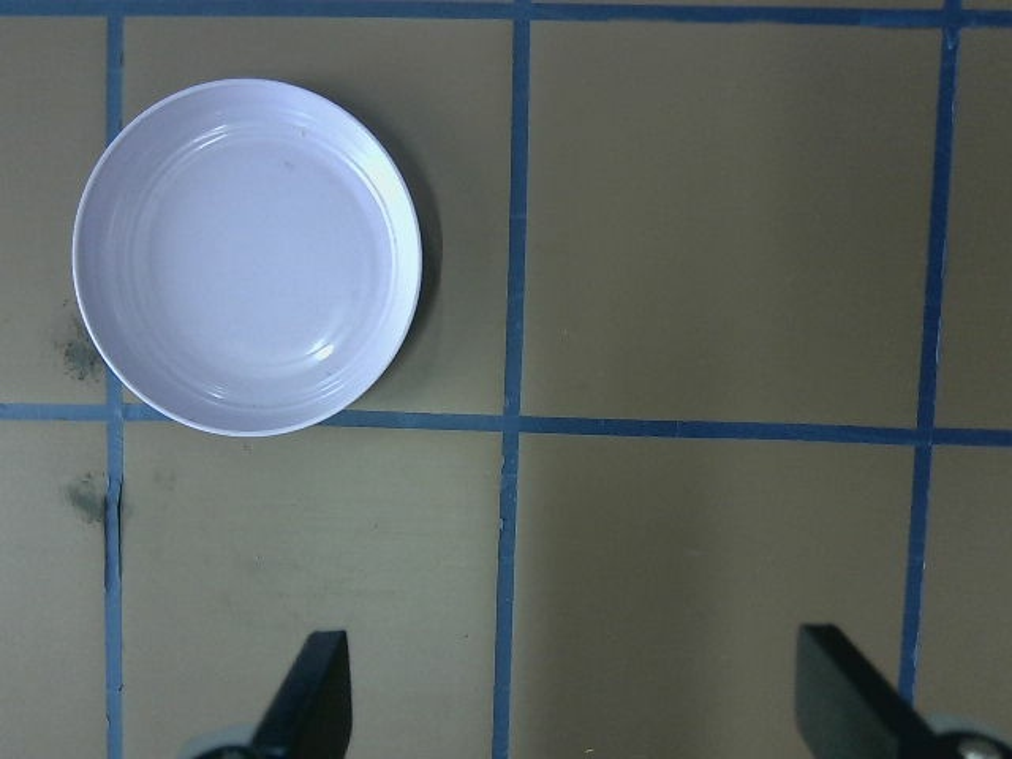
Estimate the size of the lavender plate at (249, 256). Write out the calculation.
True span ~ 19.7 cm
Edge pixels: (246, 79), (246, 435)
Span in the image = 435 - 79 = 356 px
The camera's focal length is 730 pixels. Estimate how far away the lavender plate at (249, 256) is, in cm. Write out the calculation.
Depth = focal length * true span / span in the image = 730 * 19.7 / 356 = 40.4 cm
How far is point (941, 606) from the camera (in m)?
0.428
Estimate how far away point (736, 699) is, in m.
0.436
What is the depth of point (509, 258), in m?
0.426
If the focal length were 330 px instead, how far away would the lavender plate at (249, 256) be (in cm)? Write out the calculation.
Depth = focal length * true span / span in the image = 330 * 19.7 / 356 = 18.3 cm
